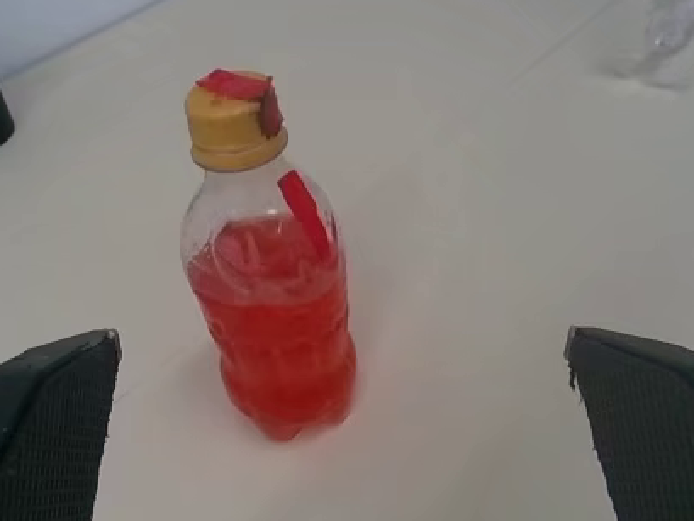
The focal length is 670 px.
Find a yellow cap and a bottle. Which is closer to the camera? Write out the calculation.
Yellow cap: pixel (229, 141), depth ~ 19.3 cm
Bottle: pixel (260, 243), depth ~ 21.8 cm
Compare the depths: 19.3 < 21.8
Closer to the camera: yellow cap
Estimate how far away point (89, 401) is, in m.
0.090
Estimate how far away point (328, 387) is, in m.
0.271
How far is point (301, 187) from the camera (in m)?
0.218
